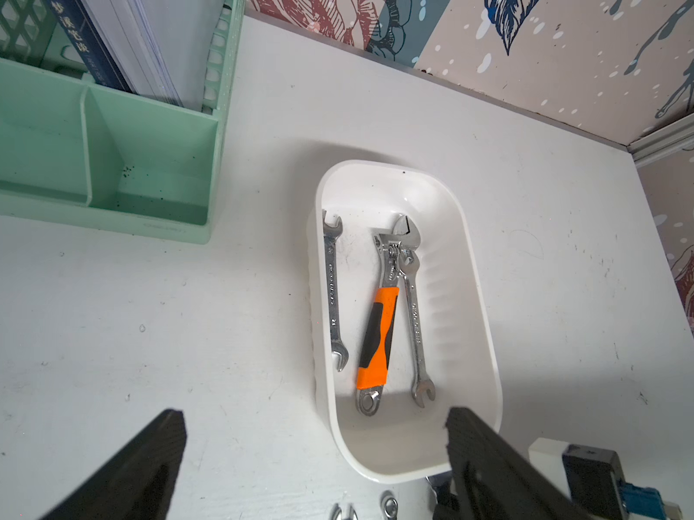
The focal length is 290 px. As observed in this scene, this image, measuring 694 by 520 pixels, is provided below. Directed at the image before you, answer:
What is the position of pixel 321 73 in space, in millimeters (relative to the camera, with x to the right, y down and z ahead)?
(-35, -233, 382)

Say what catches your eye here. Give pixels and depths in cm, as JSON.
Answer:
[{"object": "orange-handled adjustable wrench", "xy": [377, 333], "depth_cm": 30.1}, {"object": "storage box", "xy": [454, 321], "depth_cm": 31.1}]

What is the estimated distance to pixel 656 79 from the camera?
1.926 feet

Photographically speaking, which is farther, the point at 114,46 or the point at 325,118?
the point at 325,118

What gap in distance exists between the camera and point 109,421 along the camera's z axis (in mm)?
204

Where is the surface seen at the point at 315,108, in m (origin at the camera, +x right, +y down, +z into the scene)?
(-0.041, -0.179, 0.362)

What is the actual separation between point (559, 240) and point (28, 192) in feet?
2.120

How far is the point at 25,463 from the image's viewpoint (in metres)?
0.179

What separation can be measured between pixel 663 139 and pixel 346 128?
2.405ft

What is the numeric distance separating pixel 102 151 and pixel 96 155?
0.011 metres

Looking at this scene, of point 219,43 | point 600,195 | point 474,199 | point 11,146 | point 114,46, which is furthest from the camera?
point 600,195

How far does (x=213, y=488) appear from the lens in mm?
222

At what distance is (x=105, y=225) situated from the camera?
222 mm

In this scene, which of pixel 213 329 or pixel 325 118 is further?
pixel 325 118

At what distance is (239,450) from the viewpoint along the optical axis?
9.30 inches

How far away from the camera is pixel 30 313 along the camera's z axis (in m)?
0.197

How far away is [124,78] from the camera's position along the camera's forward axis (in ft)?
0.610

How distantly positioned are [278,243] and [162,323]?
0.409ft
